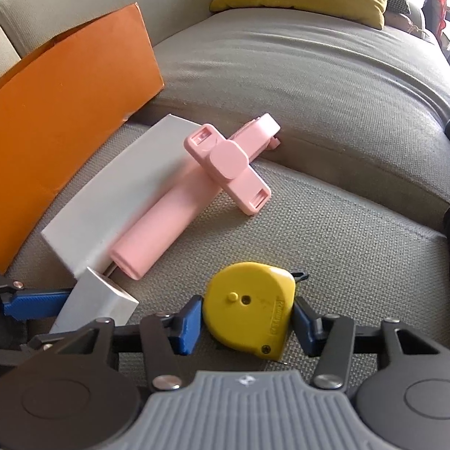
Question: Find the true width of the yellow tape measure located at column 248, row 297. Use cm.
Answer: About 3.9 cm.

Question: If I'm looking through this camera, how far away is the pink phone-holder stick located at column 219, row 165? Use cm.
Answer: About 17.3 cm.

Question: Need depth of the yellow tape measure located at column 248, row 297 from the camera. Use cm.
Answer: About 11.9 cm.

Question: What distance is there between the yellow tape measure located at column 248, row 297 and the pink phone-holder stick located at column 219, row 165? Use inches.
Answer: About 3.7 in.

